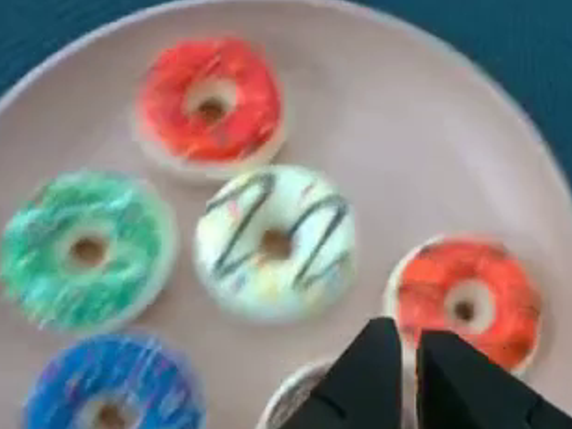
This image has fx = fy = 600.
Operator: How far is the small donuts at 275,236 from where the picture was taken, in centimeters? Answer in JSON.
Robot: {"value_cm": 17.9}
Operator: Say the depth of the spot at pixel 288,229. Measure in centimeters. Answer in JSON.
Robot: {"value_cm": 18.0}
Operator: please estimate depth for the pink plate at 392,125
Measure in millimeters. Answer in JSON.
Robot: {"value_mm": 211}
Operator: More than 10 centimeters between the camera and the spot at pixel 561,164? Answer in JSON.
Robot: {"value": true}
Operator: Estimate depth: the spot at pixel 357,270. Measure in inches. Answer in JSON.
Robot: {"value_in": 7.7}
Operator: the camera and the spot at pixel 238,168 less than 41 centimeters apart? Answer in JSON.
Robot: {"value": true}
